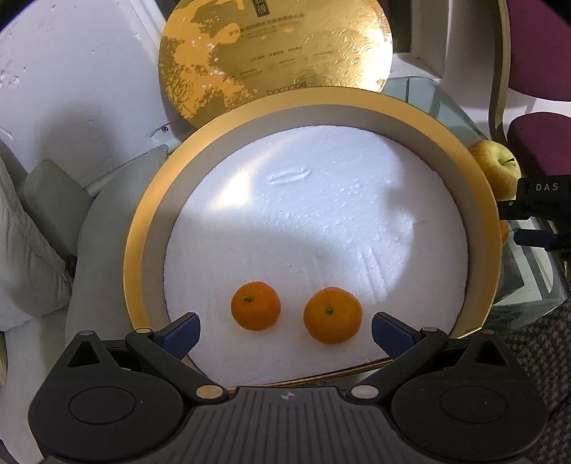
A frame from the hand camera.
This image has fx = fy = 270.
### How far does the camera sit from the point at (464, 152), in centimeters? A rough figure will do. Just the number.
21

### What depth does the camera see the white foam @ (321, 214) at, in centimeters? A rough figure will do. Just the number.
28

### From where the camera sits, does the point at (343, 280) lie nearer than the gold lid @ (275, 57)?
yes

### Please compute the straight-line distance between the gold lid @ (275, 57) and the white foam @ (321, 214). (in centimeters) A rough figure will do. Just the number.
25

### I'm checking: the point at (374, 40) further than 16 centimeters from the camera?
yes

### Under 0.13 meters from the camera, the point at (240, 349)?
no

